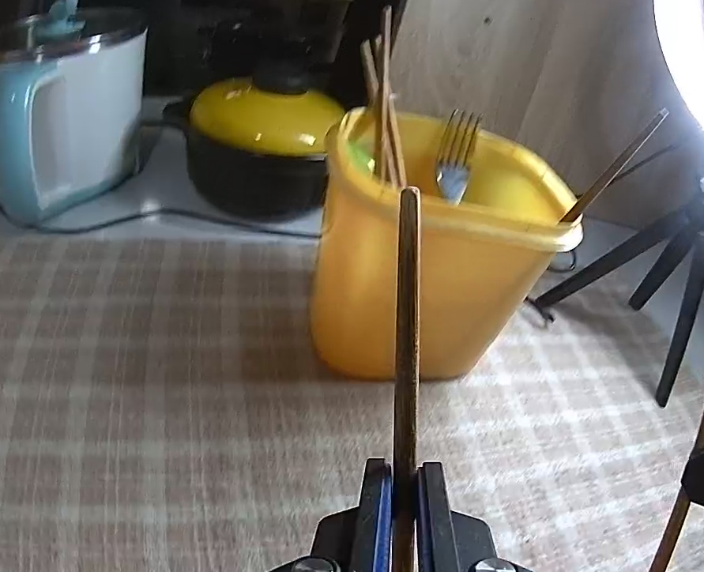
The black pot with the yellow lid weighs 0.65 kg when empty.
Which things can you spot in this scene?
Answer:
I can see a yellow container holding chopsticks and a fork, a dark pot with a yellow lid, a white and blue electric pot, a black tripod, and a gripper holding a wooden stick on a checked cloth.
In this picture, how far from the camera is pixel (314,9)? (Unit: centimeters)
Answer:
51.5cm
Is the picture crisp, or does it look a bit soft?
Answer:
A bit soft and grainy
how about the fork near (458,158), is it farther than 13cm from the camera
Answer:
Yes
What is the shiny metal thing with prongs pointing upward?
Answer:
A fork
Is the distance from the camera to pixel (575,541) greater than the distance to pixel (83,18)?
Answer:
No
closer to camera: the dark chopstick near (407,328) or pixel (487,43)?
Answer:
The dark chopstick near (407,328)
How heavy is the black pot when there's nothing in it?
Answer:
The black pot weighs 0.65 kg when empty.
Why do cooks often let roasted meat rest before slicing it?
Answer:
Resting helps the meat keep more of its juices when it is cut.
